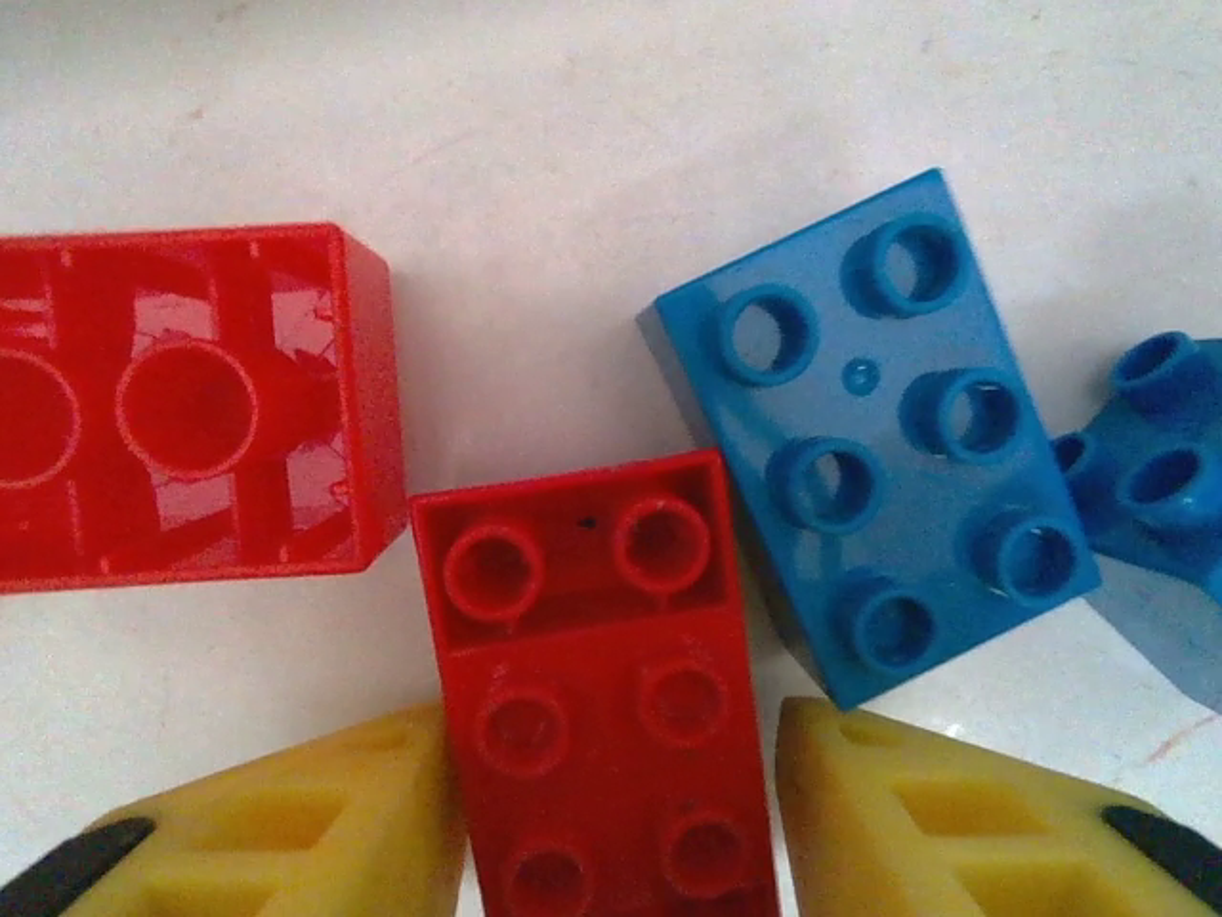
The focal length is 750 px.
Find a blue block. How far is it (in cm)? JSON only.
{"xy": [842, 358], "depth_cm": 7.4}
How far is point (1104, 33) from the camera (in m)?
0.09
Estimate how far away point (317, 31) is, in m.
0.09
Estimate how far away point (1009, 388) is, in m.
0.07
